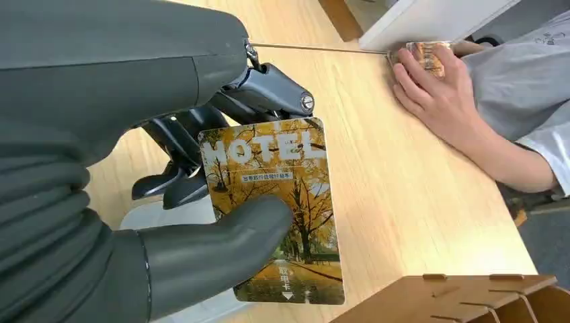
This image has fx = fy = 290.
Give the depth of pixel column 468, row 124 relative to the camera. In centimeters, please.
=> 39.1
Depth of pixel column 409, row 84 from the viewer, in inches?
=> 15.4
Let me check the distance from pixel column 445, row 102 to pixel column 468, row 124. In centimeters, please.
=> 4.6
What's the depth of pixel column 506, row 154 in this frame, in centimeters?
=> 40.6
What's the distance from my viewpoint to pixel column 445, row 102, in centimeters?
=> 38.3
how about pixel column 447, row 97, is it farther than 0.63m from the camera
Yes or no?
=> no
